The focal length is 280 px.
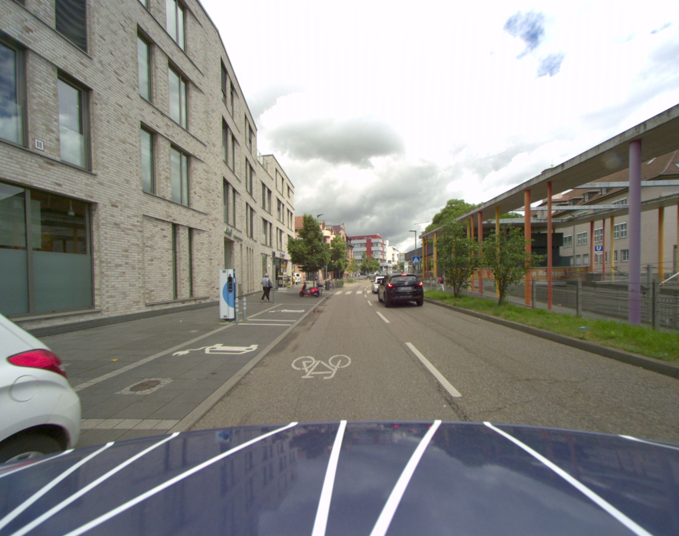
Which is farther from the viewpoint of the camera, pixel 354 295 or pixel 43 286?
pixel 354 295

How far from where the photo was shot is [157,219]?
35.7 ft

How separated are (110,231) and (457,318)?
40.2 feet

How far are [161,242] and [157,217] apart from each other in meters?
0.93

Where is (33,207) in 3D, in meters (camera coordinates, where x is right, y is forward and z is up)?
(-7.93, 7.48, 1.55)

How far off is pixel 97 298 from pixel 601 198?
56.4 metres

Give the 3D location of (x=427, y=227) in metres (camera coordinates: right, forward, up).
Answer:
(21.91, 69.23, 9.94)

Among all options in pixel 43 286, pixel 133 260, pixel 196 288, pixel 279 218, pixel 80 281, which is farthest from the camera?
pixel 279 218

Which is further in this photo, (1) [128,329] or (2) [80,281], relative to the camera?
(1) [128,329]

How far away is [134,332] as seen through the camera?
8.41 m

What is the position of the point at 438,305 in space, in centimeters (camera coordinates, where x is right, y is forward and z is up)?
(493, 1372, -189)

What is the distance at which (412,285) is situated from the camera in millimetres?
12509

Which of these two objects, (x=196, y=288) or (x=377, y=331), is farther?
(x=196, y=288)

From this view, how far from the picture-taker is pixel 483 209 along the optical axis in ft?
65.8

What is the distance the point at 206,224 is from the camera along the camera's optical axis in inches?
546

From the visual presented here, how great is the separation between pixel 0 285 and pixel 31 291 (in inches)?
22.5

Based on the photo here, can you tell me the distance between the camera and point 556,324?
7.40m

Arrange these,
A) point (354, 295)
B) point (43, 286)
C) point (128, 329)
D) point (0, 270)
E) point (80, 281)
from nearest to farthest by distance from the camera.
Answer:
point (0, 270), point (43, 286), point (80, 281), point (128, 329), point (354, 295)

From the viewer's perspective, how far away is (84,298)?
8.34 m

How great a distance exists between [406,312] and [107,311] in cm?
1112

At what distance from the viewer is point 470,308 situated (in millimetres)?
11576

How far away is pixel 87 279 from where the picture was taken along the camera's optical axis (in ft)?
27.7

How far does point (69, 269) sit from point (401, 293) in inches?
439
